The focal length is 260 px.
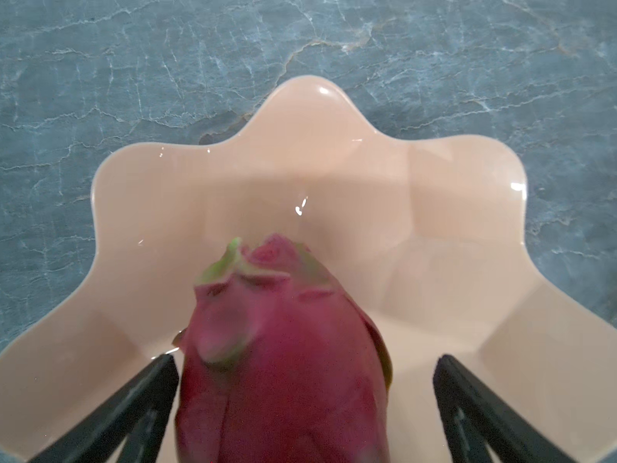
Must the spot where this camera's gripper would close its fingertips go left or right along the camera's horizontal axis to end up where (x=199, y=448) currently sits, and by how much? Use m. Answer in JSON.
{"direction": "left", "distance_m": 0.030}

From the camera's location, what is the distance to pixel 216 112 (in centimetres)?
19.6

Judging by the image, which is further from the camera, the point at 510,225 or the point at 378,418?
the point at 510,225

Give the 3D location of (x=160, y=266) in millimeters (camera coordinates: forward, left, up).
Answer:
(140, 81, -18)

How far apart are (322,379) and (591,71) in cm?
30.0

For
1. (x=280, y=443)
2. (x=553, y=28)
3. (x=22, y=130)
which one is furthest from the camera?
(x=553, y=28)

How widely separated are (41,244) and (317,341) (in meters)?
0.21

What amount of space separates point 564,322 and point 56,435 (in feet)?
0.73

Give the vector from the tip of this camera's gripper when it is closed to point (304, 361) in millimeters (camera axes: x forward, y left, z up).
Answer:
(-15, -2, 11)

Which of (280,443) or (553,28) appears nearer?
(280,443)

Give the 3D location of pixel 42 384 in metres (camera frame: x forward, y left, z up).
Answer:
(0.107, 0.111, -0.059)

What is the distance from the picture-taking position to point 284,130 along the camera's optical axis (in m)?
0.13

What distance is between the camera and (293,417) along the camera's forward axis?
0.250 ft

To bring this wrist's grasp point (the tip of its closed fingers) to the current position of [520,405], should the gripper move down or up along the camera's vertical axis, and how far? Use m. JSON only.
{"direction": "down", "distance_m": 0.028}

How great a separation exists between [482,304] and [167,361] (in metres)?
0.15

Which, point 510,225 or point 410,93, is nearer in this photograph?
point 510,225

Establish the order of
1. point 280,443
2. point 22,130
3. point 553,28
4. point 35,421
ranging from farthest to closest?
point 553,28 → point 22,130 → point 35,421 → point 280,443

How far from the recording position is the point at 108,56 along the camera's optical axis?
0.670ft

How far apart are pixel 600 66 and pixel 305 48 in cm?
23.6

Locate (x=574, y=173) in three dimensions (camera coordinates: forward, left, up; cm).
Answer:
(19.1, -19.3, 4.0)

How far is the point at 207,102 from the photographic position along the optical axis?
197mm

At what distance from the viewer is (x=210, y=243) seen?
0.506ft

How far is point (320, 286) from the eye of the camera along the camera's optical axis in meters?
0.10

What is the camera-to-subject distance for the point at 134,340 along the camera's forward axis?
0.14 meters

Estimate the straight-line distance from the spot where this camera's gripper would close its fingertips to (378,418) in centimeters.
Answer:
2.8

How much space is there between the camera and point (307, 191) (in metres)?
0.16

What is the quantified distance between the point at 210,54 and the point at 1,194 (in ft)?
0.60
